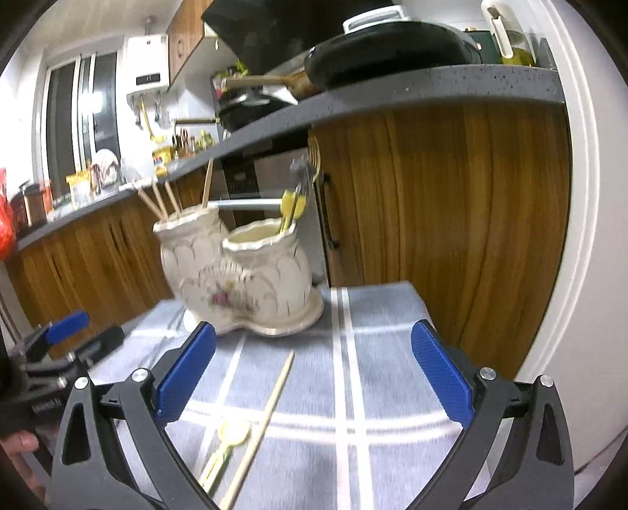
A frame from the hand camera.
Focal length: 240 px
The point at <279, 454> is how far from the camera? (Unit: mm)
approx. 136 millimetres
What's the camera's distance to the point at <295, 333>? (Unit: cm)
approx. 24.7 centimetres
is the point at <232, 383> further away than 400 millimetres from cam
no
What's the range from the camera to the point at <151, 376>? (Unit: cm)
approx. 5.9 centimetres
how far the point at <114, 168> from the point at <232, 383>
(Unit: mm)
approx. 1707 millimetres
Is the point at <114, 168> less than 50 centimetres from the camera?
no
